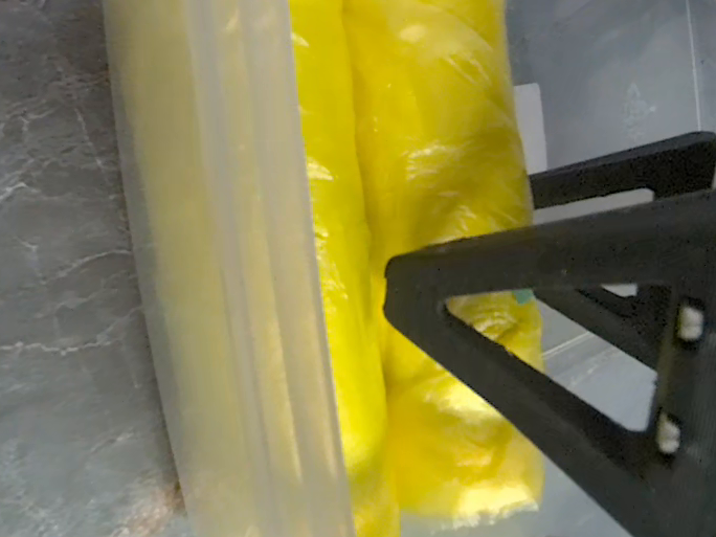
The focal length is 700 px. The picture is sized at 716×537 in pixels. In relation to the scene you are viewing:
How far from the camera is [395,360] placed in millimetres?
178

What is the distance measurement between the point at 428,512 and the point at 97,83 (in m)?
0.130

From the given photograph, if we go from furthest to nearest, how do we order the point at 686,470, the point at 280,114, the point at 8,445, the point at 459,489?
the point at 459,489
the point at 8,445
the point at 686,470
the point at 280,114

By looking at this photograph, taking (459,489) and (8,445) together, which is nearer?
(8,445)

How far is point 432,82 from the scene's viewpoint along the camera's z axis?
0.532ft

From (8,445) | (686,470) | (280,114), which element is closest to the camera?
(280,114)

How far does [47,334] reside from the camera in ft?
0.543

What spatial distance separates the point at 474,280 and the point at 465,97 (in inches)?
1.66

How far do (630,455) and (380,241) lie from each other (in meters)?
0.065

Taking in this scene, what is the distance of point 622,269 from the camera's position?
13.9cm

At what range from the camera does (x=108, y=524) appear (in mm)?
180

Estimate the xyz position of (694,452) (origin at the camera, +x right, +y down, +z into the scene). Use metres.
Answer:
(0.059, 0.030, 0.136)

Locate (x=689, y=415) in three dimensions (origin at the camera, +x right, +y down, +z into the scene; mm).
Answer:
(58, 23, 136)

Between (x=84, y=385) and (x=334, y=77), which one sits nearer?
(x=334, y=77)

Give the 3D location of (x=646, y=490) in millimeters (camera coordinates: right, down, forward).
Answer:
(52, 37, 142)

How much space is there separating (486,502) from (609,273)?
0.072 meters

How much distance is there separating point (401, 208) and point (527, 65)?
0.118 m

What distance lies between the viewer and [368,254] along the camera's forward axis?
16.8cm

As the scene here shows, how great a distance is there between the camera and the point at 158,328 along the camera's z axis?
16.4 centimetres

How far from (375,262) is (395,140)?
1.07 inches

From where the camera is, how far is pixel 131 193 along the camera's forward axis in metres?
0.159

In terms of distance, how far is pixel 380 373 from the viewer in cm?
17.2

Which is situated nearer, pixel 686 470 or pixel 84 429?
pixel 686 470
